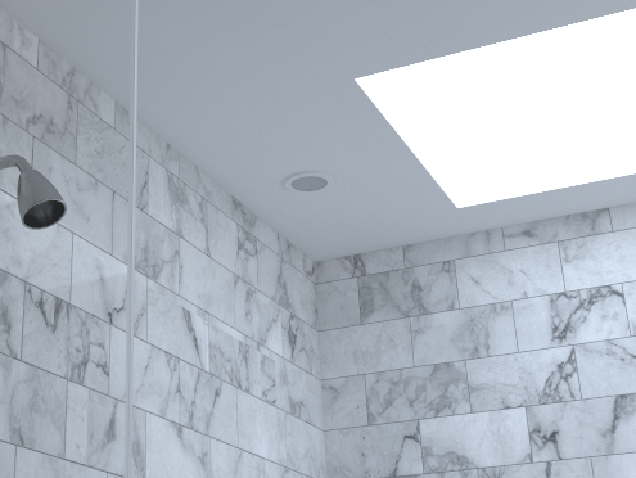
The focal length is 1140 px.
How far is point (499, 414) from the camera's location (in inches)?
222

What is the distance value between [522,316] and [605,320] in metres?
0.40

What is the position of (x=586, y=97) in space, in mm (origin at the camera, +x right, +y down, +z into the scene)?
(1424, -759, 6184)

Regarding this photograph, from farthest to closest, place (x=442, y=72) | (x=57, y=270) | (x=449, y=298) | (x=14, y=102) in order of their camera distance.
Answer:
(x=449, y=298) > (x=14, y=102) > (x=57, y=270) > (x=442, y=72)

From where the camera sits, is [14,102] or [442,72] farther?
[14,102]

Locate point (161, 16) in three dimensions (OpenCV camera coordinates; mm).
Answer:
(-798, -1138, 5729)

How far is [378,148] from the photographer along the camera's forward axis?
5.92 m

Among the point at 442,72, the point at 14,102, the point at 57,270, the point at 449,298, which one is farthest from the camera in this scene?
the point at 449,298

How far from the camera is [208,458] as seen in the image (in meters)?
5.19

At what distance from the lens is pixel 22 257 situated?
5.18 m

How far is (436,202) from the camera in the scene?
20.0 feet

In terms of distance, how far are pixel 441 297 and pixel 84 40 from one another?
2302mm

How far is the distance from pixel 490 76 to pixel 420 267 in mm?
3628

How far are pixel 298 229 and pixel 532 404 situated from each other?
155 centimetres

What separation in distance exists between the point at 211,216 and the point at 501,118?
1.68 m

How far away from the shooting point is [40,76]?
571 cm

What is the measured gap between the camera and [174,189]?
587 centimetres

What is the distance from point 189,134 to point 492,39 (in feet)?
5.31

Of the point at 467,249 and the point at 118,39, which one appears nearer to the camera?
the point at 118,39

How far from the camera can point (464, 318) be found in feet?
19.7

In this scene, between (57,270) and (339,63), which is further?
(339,63)

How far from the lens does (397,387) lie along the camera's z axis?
589cm

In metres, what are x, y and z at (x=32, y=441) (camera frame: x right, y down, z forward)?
(-1.19, 0.84, 4.71)
